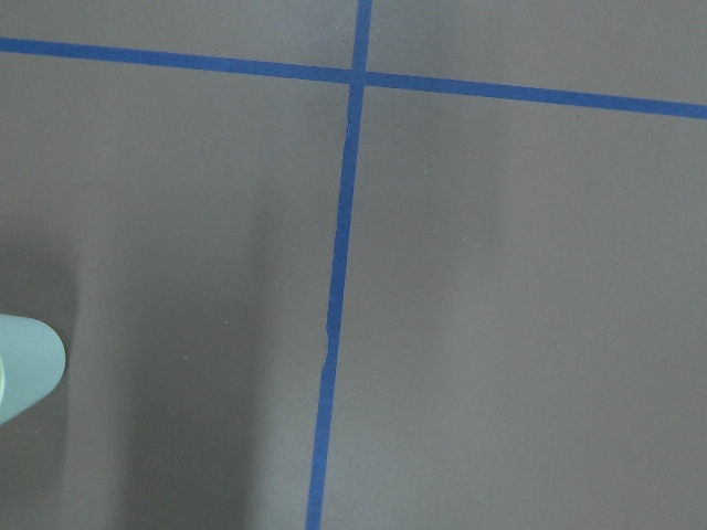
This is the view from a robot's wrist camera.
Operator: How far is it from the surface at (11, 377) over to the surface at (331, 341)?
Robot: Around 19 cm, point to point.
Operator: How far does the camera sit from the surface at (450, 413)?
Robot: It's 36 cm away.
Operator: Is the surface at (354, 331) less than 30 cm out from the lens? Yes or no?
Robot: No.
Operator: Checking: how far is the surface at (176, 130) from my camera right now?
Robot: 36 cm from the camera.
